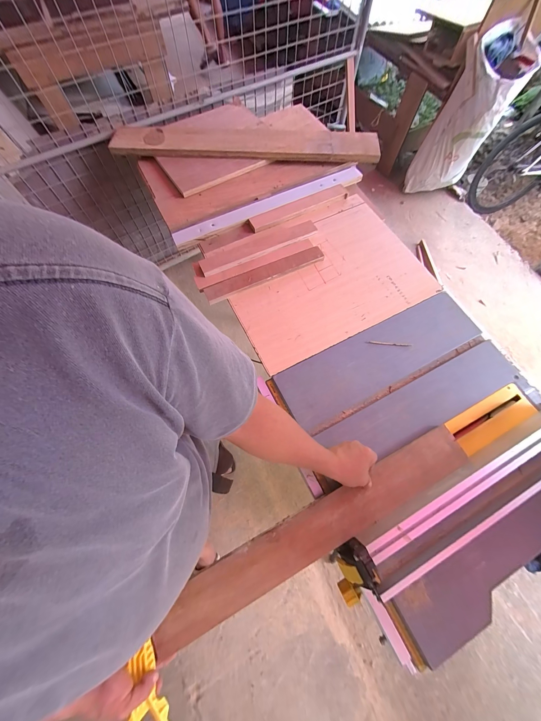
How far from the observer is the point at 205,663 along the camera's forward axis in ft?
3.099

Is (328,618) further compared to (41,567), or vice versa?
(328,618)

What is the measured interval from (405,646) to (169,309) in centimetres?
69.1

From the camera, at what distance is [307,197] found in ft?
2.573

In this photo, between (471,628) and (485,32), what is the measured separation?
2.026 meters

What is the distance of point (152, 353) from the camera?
0.162m

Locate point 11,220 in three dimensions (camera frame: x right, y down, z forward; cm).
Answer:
(-11.6, -6.3, 11.3)

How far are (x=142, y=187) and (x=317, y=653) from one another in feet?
6.610

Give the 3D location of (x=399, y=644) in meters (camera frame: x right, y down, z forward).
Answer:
(0.232, 0.510, 0.452)

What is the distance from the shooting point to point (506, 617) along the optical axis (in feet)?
3.489

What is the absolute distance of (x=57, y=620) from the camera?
169mm

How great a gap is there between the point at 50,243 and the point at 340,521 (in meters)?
0.581

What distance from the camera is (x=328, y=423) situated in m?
0.584

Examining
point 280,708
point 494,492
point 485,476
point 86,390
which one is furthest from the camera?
point 280,708

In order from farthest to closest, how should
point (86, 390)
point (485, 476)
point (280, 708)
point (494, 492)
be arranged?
point (280, 708) → point (494, 492) → point (485, 476) → point (86, 390)

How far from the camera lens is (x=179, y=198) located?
2.650 ft

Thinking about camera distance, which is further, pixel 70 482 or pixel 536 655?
pixel 536 655

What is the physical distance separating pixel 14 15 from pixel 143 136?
37.0cm

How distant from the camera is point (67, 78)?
0.792 metres

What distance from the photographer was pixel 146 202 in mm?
1095

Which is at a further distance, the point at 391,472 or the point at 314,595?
the point at 314,595

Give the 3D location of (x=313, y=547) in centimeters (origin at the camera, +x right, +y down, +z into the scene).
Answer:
(8.2, 35.7, 48.0)

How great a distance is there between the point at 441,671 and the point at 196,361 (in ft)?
5.590
